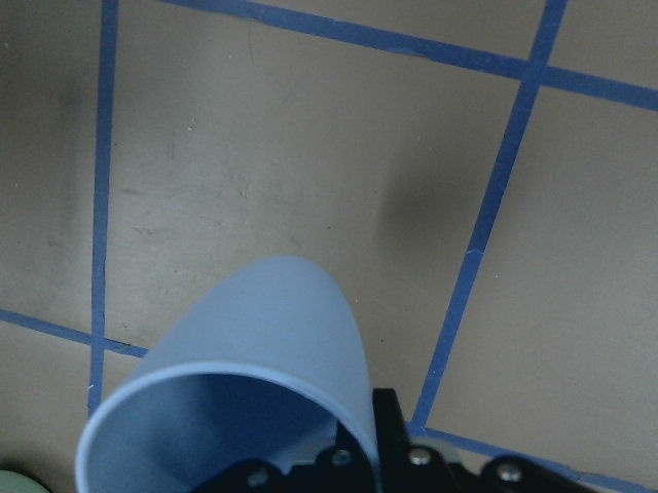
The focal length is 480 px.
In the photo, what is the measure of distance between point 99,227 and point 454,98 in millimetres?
235

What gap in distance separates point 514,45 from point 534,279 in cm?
13.1

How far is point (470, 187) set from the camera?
0.883 feet

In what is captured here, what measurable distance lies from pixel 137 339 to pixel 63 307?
5.8cm

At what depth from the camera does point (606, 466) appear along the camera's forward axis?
0.315 m

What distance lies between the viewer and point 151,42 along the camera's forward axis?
0.883 ft

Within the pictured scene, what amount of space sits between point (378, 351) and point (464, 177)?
0.407 ft

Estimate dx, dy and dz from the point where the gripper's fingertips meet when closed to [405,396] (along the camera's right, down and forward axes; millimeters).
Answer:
(38, 42, 159)

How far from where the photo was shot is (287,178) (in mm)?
283

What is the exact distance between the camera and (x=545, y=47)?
241 mm

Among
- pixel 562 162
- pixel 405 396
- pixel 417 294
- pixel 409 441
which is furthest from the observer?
pixel 405 396

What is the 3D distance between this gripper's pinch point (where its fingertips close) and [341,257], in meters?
0.143

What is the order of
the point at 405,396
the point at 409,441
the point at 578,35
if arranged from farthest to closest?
the point at 405,396 → the point at 578,35 → the point at 409,441

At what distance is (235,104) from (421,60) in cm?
10.6

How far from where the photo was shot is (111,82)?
0.280 m

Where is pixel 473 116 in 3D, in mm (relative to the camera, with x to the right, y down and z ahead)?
(77, -71, 257)

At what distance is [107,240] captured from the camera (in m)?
0.315

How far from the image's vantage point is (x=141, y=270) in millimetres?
319

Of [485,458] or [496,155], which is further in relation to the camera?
[485,458]

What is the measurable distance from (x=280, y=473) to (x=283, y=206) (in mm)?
196

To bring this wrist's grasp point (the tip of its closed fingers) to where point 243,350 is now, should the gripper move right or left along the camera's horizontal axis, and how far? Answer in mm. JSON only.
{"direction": "left", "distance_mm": 34}

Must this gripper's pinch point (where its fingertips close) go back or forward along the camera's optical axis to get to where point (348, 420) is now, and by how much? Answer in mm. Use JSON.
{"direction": "back", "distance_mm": 40}

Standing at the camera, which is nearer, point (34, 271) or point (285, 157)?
point (285, 157)

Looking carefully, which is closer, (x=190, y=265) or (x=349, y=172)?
(x=349, y=172)

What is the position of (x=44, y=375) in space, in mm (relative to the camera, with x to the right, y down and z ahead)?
(-217, 97, 362)

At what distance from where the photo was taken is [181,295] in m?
0.320

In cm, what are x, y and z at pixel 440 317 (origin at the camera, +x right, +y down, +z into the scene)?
(6.9, 4.3, 29.7)
